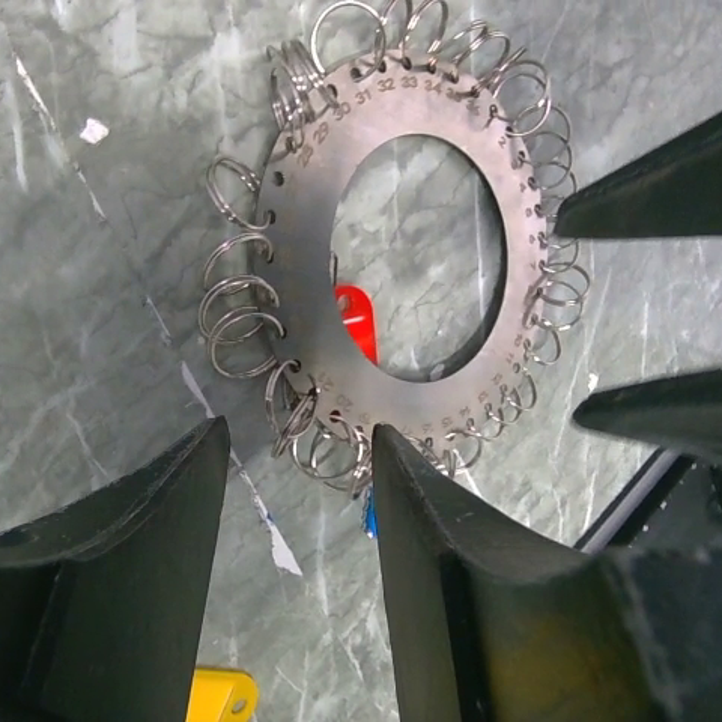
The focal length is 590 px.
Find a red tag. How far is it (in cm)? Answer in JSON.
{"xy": [355, 304], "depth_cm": 19.4}
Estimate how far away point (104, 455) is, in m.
0.16
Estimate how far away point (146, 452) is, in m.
0.17
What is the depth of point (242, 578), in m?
0.19
